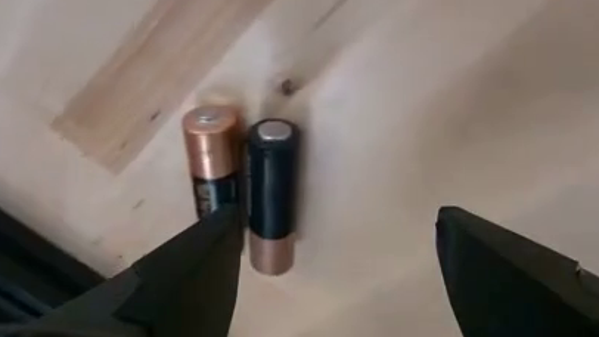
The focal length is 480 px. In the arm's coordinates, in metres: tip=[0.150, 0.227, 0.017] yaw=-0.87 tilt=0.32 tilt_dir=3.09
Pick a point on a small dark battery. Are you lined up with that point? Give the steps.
Small dark battery: pixel (275, 133)
Going straight down, the gripper lands at: (361, 166)
Error right in the picture ≈ -0.021 m
Error up in the picture ≈ 0.012 m
Picture right, in the arm's axes = (cos(yaw), sin(yaw)) = (cos(-0.87), sin(-0.87)) = (0.645, -0.764)
Picture up, in the arm's axes = (-sin(yaw), cos(yaw)) = (0.764, 0.645)
Move = error right × picture right + error up × picture up = -0.021 × (0.645, -0.764) + 0.012 × (0.764, 0.645) = (-0.004, 0.024) m
Target = tip + move = (0.150, 0.227) + (-0.004, 0.024) = (0.146, 0.251) m
Distance to move = √((-0.004)² + 0.024²) = 0.024 m
Lined up (within 0.02 m)? 0.024 ≥ 0.02, so no
